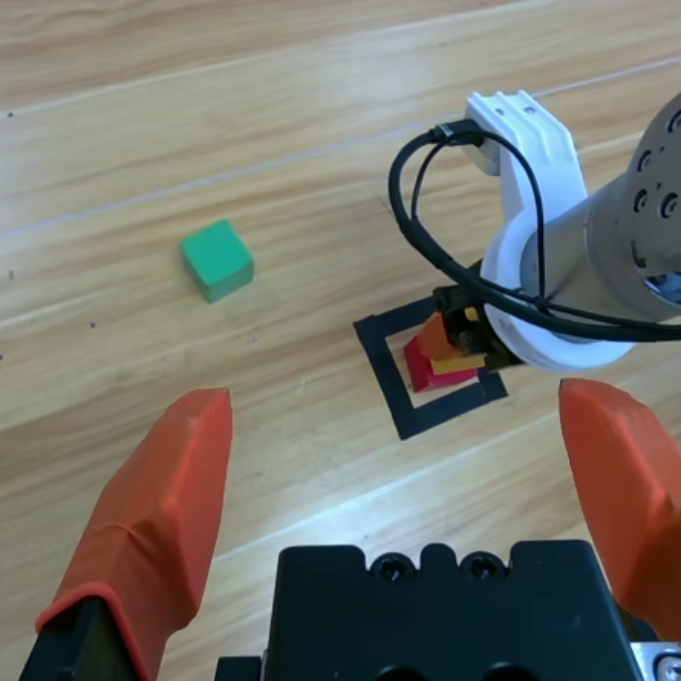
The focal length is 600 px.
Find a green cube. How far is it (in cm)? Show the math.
Position in the image: (216, 256)
Edges: (202, 232), (234, 289)
Apparent size = sqrt((234 - 202)**2 + (289 - 232)**2) = 65 px
True size ~ 4.8 cm
Depth = focal length * true size / apparent size = 600 * 4.8 / 65 = 44.3 cm
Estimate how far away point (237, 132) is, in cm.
51.0
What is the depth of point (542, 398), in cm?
51.2
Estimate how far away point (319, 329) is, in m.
0.487
